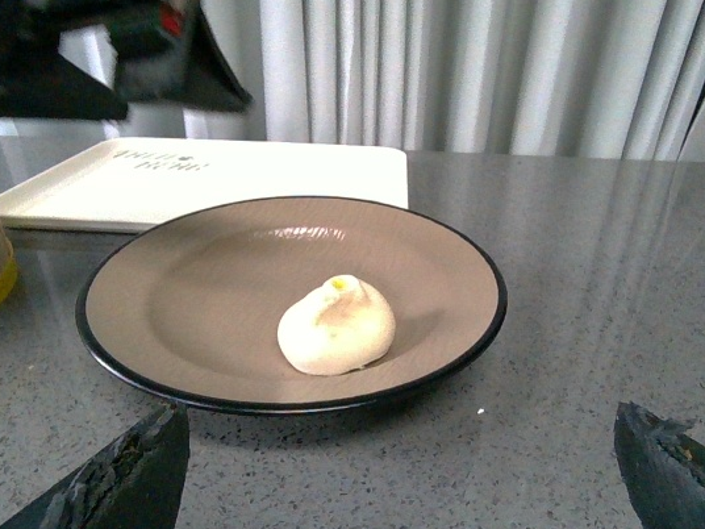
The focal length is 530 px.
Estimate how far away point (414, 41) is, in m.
0.635
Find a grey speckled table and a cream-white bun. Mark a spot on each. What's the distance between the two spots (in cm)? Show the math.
Grey speckled table: pixel (480, 505), depth ≈ 21.8 cm
Cream-white bun: pixel (337, 325), depth ≈ 23.7 cm
Difference across the image ≈ 9.6 cm
Depth difference = 23.7 - 21.8 = 1.9 cm
Distance = √(difference across the image² + depth difference²) = √(9.6² + 1.9²) = 9.8 cm
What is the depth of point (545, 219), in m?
0.507
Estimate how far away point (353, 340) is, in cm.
23.8
